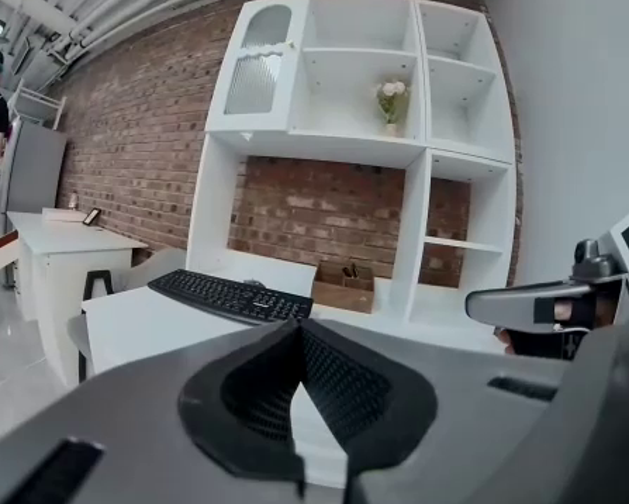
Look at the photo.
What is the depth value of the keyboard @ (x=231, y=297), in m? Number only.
0.519
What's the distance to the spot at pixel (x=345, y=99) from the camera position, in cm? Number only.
73.9
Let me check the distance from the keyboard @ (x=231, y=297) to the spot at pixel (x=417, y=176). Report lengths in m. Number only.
0.639
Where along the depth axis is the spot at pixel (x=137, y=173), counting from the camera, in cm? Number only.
101.5
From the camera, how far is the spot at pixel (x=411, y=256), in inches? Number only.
23.6
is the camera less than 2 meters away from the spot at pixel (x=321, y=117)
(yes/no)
Yes.
